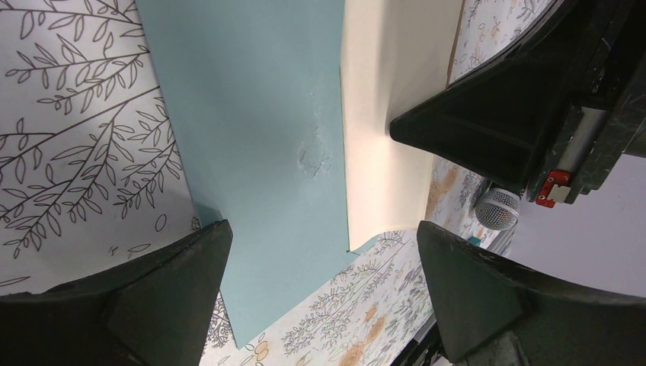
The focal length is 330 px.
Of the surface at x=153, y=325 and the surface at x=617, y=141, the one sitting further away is the surface at x=617, y=141.
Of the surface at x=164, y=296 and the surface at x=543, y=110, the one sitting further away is the surface at x=543, y=110.
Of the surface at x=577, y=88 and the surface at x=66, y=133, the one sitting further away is the surface at x=577, y=88.
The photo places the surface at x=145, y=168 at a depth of 11.8 cm.
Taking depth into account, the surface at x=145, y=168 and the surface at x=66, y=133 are 2.6 cm apart.
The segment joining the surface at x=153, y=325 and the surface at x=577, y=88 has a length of 17.0 cm.
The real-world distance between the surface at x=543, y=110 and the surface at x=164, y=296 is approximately 16.8 cm.
